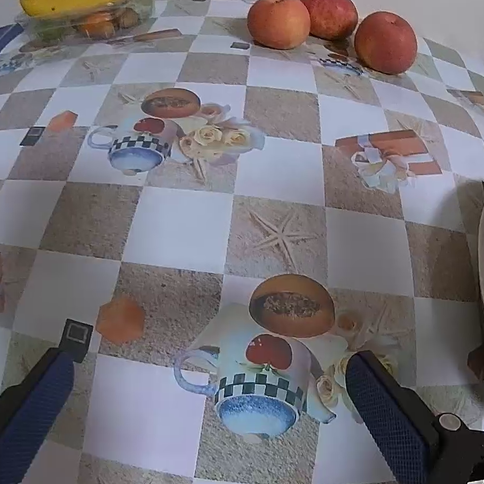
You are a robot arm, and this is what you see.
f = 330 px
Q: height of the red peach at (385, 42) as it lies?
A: About 2.5 inches.
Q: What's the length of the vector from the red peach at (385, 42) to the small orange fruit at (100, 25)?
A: About 13.4 inches.
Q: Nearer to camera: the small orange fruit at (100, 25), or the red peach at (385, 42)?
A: The red peach.
